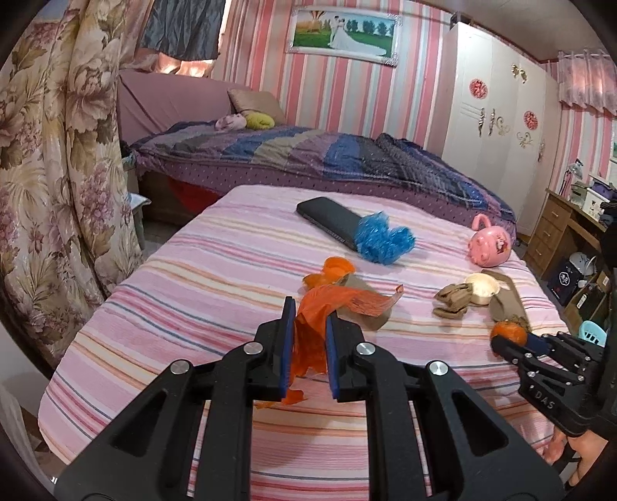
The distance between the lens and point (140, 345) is 0.165 m.
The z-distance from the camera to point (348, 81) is 2.282 m.
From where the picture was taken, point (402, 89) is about 2.191 m away.
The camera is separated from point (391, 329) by 0.233 m.
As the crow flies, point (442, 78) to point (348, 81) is 1.141 m.
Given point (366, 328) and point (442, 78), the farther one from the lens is point (442, 78).
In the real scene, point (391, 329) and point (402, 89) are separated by 2.907 m, point to point.
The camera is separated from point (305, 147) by 1.074 m.
